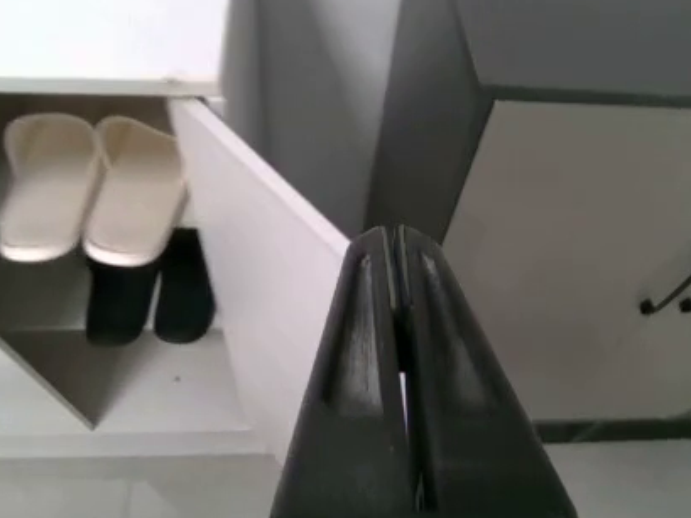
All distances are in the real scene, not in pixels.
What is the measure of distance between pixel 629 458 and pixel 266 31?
1.094 metres

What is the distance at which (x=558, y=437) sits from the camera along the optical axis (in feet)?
3.641

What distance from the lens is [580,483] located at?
1.096 metres

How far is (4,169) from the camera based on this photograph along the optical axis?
0.584m

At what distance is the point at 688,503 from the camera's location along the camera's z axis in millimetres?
1082

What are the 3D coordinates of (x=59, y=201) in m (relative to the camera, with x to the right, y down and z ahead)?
(-0.279, -0.056, 0.542)

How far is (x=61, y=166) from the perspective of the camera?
0.562 metres

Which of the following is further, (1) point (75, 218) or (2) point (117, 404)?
(2) point (117, 404)

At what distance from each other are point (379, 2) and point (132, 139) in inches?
11.59

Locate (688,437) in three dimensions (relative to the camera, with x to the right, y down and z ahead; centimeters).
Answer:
(74.0, 38.7, 115.8)

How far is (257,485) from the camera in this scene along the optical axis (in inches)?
41.60

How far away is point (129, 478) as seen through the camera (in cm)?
106.1

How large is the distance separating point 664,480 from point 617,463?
0.099 m

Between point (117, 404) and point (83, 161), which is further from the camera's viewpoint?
point (117, 404)

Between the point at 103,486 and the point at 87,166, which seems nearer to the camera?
the point at 87,166

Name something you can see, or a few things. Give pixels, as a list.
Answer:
- door (266, 262)

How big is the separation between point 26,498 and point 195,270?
647 mm

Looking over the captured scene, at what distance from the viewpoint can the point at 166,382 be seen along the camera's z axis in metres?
0.954
